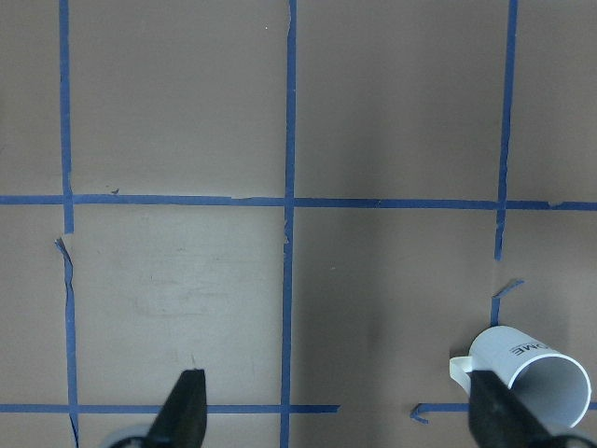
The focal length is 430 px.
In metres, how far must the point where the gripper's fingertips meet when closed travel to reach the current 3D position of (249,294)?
0.332

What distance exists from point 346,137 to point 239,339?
0.836ft

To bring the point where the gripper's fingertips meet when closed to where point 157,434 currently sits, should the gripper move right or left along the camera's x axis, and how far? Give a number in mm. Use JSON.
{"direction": "left", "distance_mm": 49}

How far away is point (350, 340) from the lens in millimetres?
493

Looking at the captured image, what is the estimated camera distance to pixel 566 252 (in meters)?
0.495

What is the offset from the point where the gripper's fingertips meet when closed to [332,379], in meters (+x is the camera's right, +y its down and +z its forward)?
(0.024, 0.119, 0.336)

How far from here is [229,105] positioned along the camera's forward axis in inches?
18.36

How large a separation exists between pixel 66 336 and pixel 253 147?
0.295 m

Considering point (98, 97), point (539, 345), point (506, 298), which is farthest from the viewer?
point (506, 298)

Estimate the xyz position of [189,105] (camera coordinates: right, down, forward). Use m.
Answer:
(-0.119, -0.130, 0.465)

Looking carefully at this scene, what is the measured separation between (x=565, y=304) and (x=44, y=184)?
600 millimetres

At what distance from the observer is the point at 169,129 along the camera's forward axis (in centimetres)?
46.6

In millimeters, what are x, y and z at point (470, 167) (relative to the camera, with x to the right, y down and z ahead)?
(189, -65, 482)

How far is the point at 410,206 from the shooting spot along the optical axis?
1.587ft

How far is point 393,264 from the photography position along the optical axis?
19.21 inches

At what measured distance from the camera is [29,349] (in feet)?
1.574

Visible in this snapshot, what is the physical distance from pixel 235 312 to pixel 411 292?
0.658ft

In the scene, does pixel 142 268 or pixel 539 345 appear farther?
pixel 142 268

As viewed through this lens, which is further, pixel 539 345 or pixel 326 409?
pixel 326 409

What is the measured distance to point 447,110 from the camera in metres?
0.476

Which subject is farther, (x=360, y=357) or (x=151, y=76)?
(x=360, y=357)

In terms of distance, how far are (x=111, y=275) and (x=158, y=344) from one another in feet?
0.304

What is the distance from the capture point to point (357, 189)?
479 mm

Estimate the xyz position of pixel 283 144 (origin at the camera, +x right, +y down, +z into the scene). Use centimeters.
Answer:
(-1.9, -8.9, 47.2)

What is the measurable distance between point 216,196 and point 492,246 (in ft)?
1.031

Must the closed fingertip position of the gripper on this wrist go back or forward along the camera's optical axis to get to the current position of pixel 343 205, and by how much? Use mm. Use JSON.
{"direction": "forward", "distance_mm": 320}

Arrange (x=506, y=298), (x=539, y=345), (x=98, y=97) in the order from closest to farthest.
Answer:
(x=539, y=345) → (x=98, y=97) → (x=506, y=298)
